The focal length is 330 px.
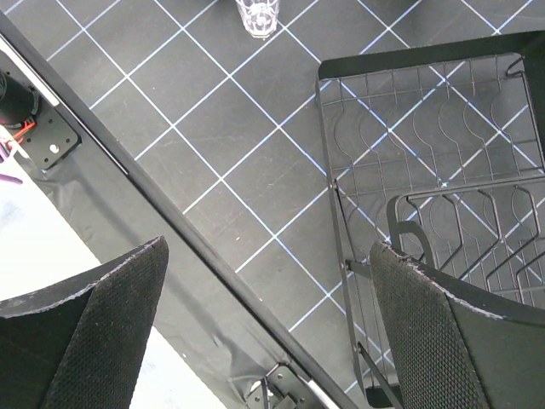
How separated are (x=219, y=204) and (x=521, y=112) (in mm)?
437

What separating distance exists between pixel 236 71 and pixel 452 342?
0.467 meters

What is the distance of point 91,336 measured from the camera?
0.088 meters

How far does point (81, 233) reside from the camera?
455mm

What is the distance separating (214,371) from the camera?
16.84 inches

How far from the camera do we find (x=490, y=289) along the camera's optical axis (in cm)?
43.1

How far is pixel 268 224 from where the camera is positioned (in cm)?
45.2

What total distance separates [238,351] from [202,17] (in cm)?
47.5

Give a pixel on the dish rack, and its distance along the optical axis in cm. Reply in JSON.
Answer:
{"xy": [426, 128], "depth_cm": 45.9}

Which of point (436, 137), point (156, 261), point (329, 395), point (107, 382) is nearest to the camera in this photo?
point (107, 382)

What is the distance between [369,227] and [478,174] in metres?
0.166

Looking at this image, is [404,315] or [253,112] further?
[253,112]

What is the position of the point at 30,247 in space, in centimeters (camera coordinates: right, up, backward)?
(-33.8, -6.0, -45.7)

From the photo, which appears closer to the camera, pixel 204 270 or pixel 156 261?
pixel 156 261

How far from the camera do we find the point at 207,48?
1.587ft

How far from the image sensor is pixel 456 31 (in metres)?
0.475

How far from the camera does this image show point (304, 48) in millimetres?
479

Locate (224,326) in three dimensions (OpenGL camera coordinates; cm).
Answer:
(-6.5, -16.0, -43.5)
